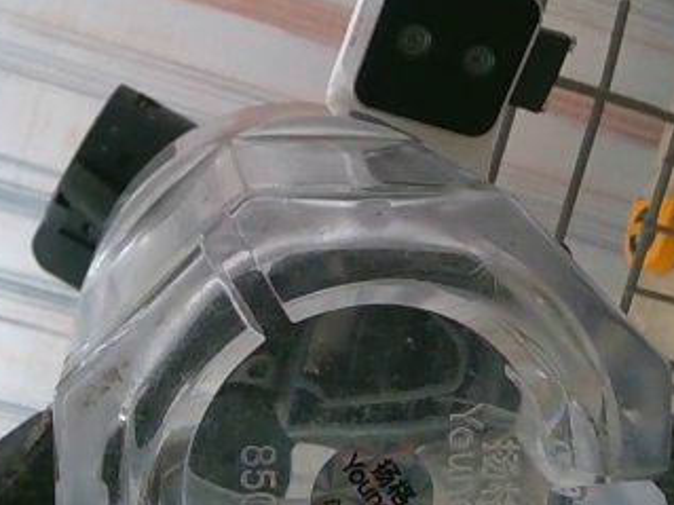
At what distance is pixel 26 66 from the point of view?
701mm

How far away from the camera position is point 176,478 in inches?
3.36

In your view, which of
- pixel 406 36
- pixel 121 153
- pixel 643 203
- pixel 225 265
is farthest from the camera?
pixel 643 203

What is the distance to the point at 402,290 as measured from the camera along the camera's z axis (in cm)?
8.3

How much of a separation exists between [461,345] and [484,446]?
0.011 meters

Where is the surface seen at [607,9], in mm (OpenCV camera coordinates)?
(248, -222, 739)

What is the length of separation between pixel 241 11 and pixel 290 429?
0.666 meters

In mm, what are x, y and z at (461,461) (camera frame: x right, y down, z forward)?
(14, 22, 92)

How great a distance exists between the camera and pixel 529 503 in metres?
0.091

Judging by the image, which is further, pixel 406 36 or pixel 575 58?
pixel 575 58

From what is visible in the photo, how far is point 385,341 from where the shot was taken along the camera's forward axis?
3.48 inches

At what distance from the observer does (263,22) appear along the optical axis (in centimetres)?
71.4

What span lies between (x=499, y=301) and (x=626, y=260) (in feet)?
2.111

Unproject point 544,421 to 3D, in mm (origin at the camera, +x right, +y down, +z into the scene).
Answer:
(22, 18, 89)

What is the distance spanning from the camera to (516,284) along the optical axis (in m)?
0.083

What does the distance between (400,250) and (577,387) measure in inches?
0.93

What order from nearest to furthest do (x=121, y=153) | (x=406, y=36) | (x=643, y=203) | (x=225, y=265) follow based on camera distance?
(x=225, y=265)
(x=406, y=36)
(x=121, y=153)
(x=643, y=203)

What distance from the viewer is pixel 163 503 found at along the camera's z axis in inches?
3.35

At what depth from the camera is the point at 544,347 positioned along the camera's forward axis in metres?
0.085

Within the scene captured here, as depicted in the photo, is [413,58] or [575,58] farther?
[575,58]

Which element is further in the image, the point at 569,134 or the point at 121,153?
the point at 569,134
